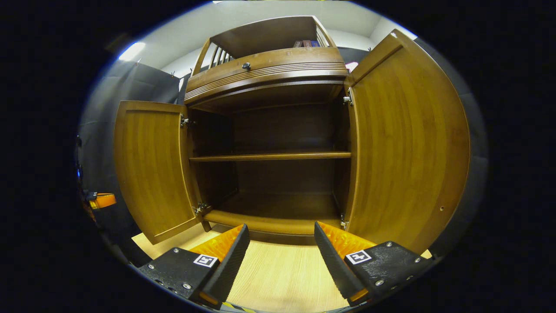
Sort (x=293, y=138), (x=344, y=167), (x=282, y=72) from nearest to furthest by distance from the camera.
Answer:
(x=282, y=72) → (x=344, y=167) → (x=293, y=138)

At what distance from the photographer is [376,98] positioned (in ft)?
0.578

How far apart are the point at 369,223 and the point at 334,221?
25.9 cm

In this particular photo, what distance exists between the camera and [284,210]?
1.905 feet

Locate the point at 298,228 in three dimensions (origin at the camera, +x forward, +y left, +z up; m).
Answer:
(0.433, -0.068, -0.273)

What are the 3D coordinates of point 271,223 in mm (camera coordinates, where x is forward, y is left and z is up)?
(479, 29, -273)

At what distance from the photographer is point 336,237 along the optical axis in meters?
0.106

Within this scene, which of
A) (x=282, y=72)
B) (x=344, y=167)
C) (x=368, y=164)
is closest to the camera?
(x=368, y=164)

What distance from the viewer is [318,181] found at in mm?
734

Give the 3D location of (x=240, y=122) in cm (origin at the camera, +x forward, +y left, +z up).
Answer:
(76.1, 22.2, 24.5)

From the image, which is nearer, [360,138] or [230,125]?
[360,138]

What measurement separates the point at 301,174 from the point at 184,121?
63.5 cm

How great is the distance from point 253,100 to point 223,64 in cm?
21.1

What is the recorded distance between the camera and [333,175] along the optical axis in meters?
0.704

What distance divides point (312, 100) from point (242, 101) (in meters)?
0.281

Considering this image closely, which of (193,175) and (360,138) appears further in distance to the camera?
(193,175)

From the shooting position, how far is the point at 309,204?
0.629 metres

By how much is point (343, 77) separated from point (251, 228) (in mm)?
636

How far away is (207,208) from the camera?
53.6cm

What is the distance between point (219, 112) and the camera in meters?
0.597

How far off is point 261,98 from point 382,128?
1.394 feet

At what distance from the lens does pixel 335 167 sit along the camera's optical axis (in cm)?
63.8

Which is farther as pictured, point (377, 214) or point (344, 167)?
point (344, 167)
